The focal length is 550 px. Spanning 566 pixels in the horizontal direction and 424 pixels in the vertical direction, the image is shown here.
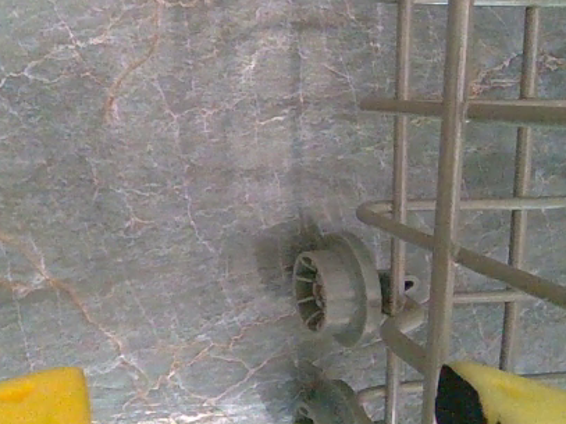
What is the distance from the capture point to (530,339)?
0.788 ft

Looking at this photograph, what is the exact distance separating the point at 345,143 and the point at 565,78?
101 millimetres

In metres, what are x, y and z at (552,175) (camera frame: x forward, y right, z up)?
(0.228, 0.110, 0.015)

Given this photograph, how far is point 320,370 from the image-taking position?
20.2cm

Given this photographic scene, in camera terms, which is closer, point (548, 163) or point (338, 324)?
point (338, 324)

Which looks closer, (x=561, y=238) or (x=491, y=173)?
(x=491, y=173)

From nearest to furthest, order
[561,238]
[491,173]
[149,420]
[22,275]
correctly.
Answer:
[22,275]
[149,420]
[491,173]
[561,238]

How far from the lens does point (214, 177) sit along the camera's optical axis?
17.3 cm

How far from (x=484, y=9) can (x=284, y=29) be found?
0.261ft

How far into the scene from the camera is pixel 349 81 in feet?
0.605

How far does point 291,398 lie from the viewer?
0.200 metres

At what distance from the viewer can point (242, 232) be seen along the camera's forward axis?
0.180m

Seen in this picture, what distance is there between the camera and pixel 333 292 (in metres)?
0.156

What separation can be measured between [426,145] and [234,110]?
74 millimetres

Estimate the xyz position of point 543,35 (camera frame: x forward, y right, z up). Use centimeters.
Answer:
(21.2, 10.0, 6.8)

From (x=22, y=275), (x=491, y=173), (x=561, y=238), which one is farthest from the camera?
(x=561, y=238)

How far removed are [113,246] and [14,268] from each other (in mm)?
29

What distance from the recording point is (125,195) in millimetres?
163

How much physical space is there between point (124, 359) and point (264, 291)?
5.1 cm

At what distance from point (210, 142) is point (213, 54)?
1.06 inches

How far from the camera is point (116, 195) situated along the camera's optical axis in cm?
16.2

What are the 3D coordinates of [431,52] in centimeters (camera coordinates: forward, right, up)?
(19.4, 5.3, 5.7)
